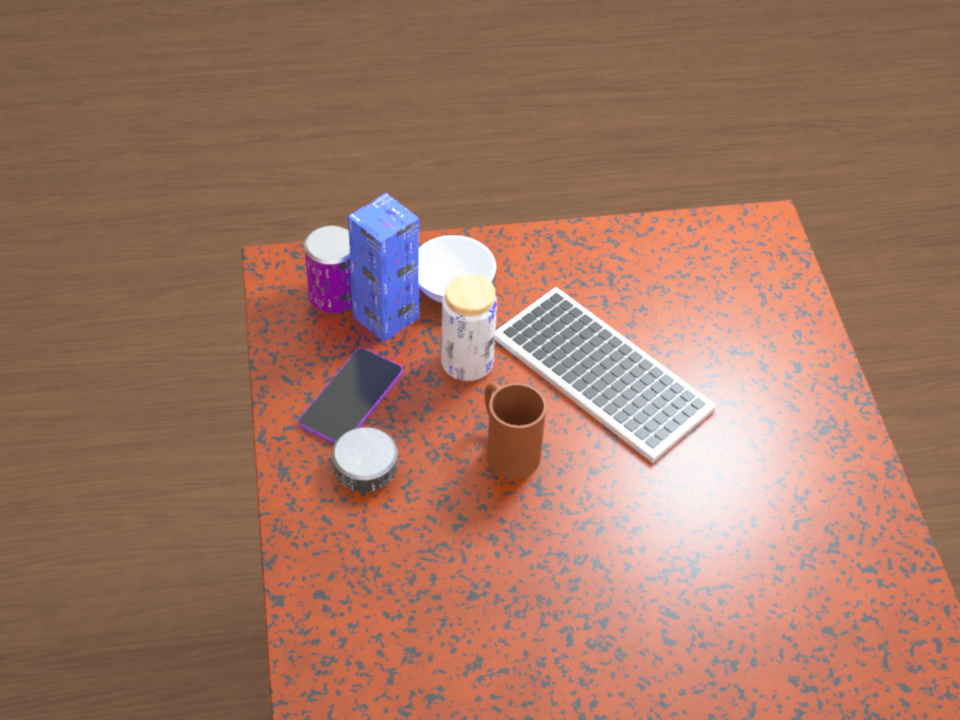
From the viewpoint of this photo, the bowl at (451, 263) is 2.13 meters away.
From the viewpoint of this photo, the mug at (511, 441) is 1.83 meters away.
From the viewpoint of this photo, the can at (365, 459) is 1.86 meters away.
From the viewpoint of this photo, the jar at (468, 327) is 1.90 meters away.
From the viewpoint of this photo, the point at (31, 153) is 3.48 meters away.
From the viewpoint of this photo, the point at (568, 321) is 2.05 meters away.
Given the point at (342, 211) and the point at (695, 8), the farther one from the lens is the point at (695, 8).
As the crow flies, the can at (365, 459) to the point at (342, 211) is 1.60 meters.
